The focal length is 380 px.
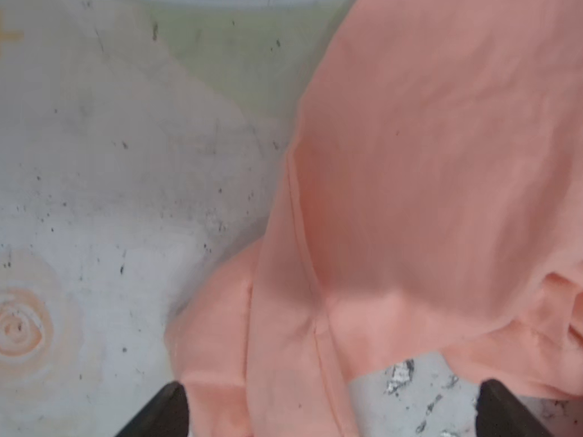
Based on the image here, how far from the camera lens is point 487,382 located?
0.089 metres

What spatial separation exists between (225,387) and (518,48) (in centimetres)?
18.9

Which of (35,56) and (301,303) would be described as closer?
(301,303)

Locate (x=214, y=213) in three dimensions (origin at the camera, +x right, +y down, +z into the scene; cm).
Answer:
(-3.5, -0.3, 18.3)

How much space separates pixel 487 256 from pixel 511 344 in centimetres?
4.0

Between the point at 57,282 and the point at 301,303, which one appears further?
the point at 57,282

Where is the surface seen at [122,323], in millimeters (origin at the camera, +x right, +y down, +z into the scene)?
(-78, 46, 194)

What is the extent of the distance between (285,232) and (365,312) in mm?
48

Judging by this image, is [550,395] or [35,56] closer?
[550,395]

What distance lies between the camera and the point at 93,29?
7.45 inches

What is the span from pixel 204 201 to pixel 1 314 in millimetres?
112

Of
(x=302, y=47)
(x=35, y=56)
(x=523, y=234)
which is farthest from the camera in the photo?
(x=35, y=56)

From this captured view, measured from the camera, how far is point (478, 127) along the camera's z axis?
154 mm

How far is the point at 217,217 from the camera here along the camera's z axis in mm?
183

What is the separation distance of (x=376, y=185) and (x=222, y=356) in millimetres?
97

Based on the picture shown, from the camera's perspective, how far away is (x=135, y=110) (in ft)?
0.616

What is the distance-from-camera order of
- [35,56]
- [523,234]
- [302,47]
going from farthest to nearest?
1. [35,56]
2. [302,47]
3. [523,234]

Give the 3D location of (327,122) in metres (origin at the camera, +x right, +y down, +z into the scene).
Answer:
(0.017, -0.041, 0.170)

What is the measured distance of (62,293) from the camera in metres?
0.198

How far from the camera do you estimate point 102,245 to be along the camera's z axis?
19.4 centimetres

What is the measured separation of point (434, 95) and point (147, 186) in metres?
0.139

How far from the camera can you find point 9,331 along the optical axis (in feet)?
0.668

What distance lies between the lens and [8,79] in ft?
0.649
